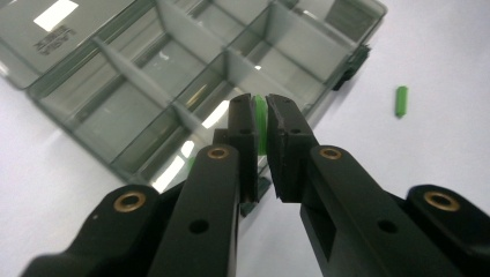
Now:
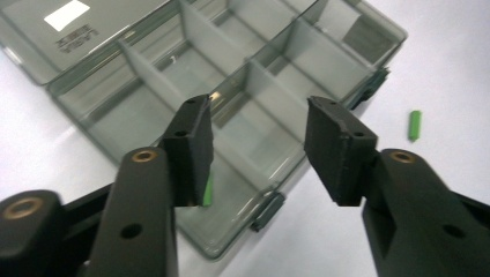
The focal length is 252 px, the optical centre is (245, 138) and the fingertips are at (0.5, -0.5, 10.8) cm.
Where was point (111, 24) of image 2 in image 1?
[89, 23]
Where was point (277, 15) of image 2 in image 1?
[254, 1]
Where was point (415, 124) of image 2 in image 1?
[402, 100]
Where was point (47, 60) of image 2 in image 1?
[27, 64]
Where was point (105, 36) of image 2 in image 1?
[83, 35]
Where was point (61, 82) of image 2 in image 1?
[41, 85]
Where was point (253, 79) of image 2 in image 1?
[233, 67]
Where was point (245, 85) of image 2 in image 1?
[227, 74]
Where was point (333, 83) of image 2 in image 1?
[316, 65]
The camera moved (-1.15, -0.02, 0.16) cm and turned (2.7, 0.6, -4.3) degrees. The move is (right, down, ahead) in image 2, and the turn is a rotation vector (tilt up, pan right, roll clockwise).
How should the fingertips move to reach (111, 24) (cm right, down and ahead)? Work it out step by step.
In image 1: (89, 23)
Lens distortion: small
Corrected for the turn = (89, 23) rotated by (-2.7, -0.6, 4.3) degrees = (97, 25)
Disparity in x = 97 - 111 = -14 px
Pixels from centre = 97 - 245 = -148 px
Depth = (focal length * move right - pixels from centre * move ahead) / disparity = (252 * (-1.15) - (-148) * 0.16) / (-14) = (-289.8 - (-23.68)) / (-14) = -266.12 / (-14) = 19.0 cm
Right of the camera = (x - centre x) * depth / focal length = (111 - 245) * 19.0 / 252 = -10.1 cm
Down from the camera = (y - centre y) * depth / focal length = (24 - 138) * 19.0 / 252 = -8.6 cm
From the fingertips = (right, down, depth) - fingertips = (-10.1, -8.6, 19.0) - (0.5, -0.5, 10.8) = (-10.6, -8.1, 8.2) cm
Between the fingers? no
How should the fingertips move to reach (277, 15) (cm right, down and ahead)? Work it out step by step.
In image 1: (254, 1)
Lens distortion: small
Corrected for the turn = (254, 1) rotated by (-2.7, -0.6, 4.3) degrees = (261, 17)
Disparity in x = 261 - 277 = -16 px
Pixels from centre = 261 - 245 = 16 px
Depth = (focal length * move right - pixels from centre * move ahead) / disparity = (252 * (-1.15) - 16 * 0.16) / (-16) = (-289.8 - 2.56) / (-16) = -292.36 / (-16) = 18.3 cm
Right of the camera = (x - centre x) * depth / focal length = (277 - 245) * 18.3 / 252 = 2.3 cm
Down from the camera = (y - centre y) * depth / focal length = (15 - 138) * 18.3 / 252 = -8.9 cm
From the fingertips = (right, down, depth) - fingertips = (2.3, -8.9, 18.3) - (0.5, -0.5, 10.8) = (1.8, -8.4, 7.5) cm
Between the fingers? no
